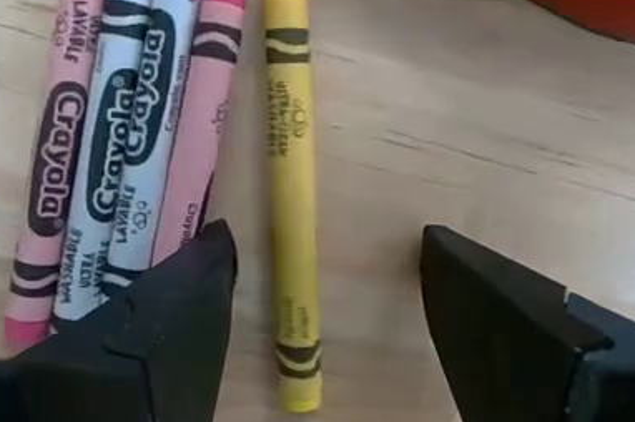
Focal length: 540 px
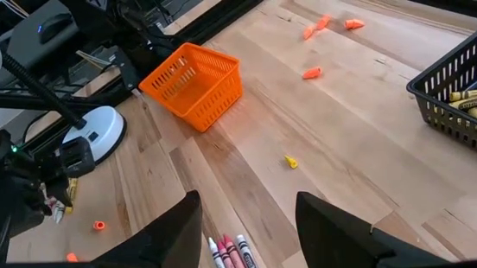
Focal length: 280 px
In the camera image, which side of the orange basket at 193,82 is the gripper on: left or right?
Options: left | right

right

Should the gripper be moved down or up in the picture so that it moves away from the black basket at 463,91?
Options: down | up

down

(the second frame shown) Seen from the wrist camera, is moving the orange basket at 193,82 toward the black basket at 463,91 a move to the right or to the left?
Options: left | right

right

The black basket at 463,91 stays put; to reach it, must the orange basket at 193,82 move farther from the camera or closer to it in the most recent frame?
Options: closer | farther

closer

